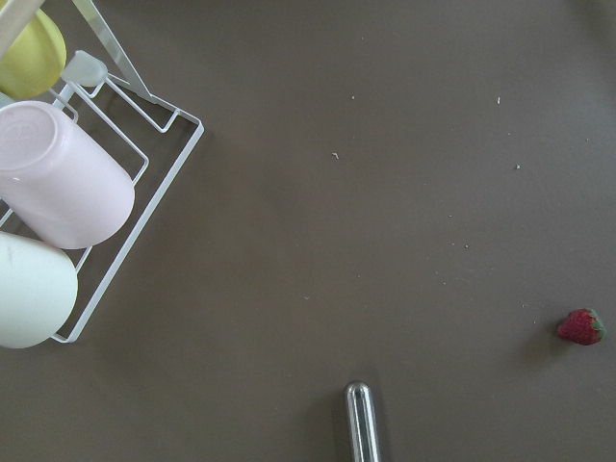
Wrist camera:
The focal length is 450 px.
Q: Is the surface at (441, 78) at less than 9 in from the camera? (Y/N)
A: N
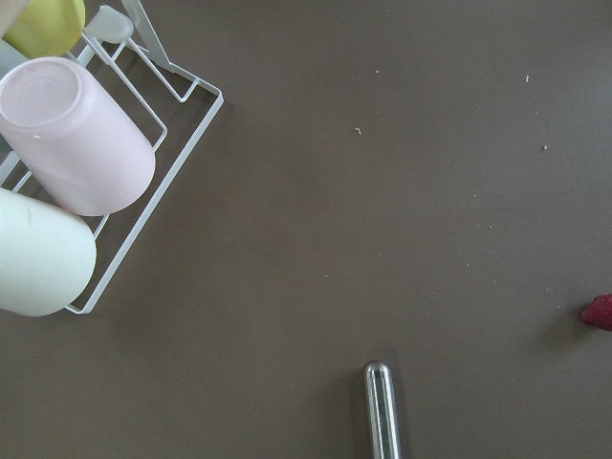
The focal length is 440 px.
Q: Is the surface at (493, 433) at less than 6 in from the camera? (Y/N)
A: N
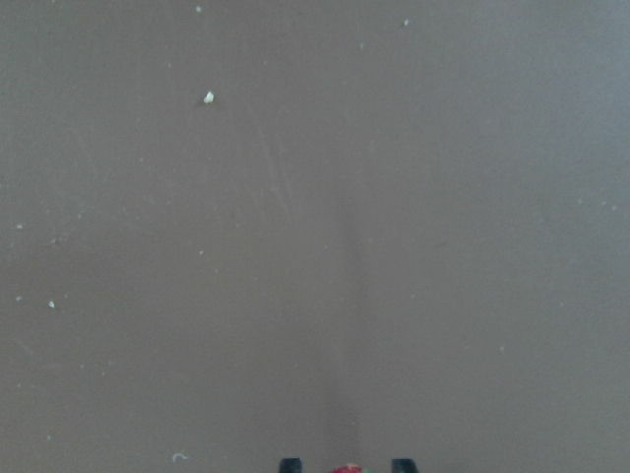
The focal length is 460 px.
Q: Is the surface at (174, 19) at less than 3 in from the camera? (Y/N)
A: N
